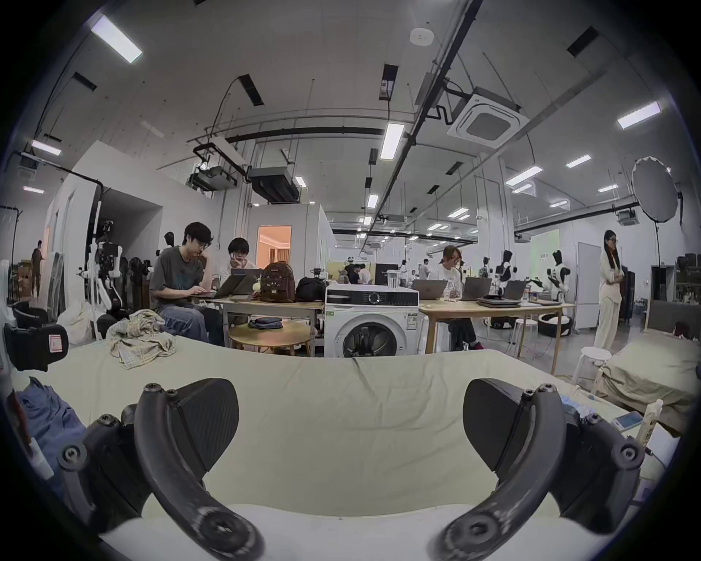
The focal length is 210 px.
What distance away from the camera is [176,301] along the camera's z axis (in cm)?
119.6

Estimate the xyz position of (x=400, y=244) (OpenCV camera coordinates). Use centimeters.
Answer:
(195.8, -142.2, 787.3)

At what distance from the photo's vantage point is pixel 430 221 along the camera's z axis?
7.823 m

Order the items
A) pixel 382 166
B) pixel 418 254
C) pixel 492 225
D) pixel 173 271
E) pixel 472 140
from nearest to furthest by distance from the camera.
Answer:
pixel 173 271
pixel 472 140
pixel 492 225
pixel 382 166
pixel 418 254

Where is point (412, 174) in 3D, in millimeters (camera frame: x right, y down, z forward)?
(2292, -3926, 6797)

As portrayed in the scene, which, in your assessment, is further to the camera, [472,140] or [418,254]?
[418,254]

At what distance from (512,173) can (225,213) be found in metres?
9.569

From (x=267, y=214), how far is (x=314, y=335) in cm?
550.7

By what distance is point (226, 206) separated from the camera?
5169 mm

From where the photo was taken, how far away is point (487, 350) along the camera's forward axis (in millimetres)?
884

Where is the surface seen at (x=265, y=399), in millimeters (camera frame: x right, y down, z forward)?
(-235, 329, 484)

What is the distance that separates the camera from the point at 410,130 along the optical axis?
134.53 inches

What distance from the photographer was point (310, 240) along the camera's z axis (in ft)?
19.887

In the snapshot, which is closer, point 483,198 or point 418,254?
point 483,198

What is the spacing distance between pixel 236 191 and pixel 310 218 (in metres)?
2.452

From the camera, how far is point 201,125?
10.473 feet

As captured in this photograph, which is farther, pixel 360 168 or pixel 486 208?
pixel 360 168

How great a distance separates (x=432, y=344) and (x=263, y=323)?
1428 millimetres

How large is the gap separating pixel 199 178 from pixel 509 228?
9.059 meters

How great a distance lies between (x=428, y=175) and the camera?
22.121ft

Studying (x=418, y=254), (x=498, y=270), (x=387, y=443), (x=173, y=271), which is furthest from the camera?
(x=418, y=254)

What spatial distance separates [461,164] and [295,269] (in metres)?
6.655

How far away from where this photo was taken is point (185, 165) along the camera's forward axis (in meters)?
3.834
